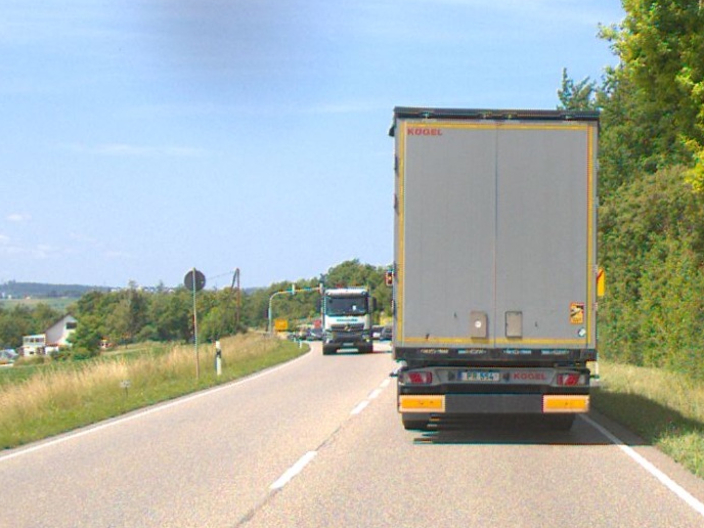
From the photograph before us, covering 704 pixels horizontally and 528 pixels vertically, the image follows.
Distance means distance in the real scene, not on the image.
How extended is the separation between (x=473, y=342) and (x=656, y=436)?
2.99 m

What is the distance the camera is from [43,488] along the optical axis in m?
16.5

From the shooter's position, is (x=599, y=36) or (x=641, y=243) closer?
(x=599, y=36)

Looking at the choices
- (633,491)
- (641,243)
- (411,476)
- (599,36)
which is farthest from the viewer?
(641,243)

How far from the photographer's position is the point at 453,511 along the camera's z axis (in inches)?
527

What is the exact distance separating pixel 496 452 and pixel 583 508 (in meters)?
5.59

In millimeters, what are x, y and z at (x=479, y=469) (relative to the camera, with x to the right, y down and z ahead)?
(1320, 2027, 17038)

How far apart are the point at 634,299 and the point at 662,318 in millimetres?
6780

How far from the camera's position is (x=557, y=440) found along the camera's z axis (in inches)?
822

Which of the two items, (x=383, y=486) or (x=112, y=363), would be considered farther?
(x=112, y=363)

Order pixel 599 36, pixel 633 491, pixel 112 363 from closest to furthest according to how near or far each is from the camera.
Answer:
pixel 633 491 < pixel 599 36 < pixel 112 363

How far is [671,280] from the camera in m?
43.6

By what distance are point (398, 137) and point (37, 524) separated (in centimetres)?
778

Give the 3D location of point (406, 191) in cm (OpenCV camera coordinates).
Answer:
(65, -81, 1959)

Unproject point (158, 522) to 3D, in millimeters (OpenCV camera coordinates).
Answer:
(-1485, 1902, 12897)

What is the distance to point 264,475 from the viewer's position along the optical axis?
653 inches

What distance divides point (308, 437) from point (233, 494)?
7016 mm

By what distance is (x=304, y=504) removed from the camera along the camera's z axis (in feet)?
45.2

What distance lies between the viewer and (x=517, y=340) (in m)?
19.8

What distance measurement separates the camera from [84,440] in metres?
23.6

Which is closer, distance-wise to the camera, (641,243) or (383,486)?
(383,486)

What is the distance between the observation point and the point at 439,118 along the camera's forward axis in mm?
19880

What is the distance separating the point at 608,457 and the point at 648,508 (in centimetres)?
484
